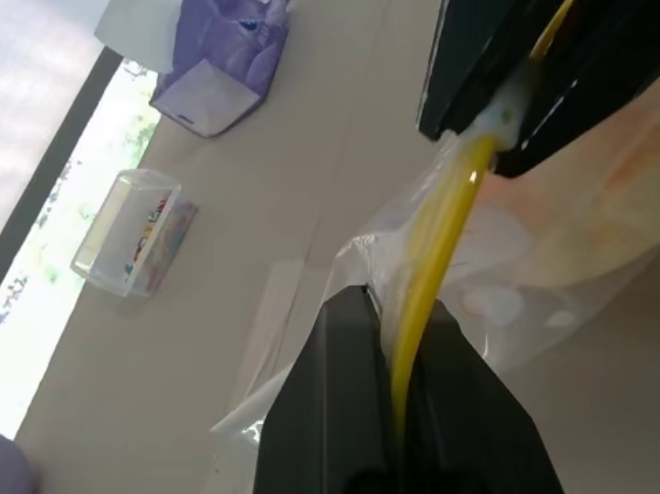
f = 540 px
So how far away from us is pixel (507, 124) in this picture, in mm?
71 millimetres

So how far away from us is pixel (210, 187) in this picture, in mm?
450 millimetres

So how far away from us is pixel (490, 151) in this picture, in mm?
74 millimetres

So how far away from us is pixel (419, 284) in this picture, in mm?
69 millimetres

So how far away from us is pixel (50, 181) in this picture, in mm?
768 millimetres

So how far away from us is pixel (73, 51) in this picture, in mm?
781 millimetres

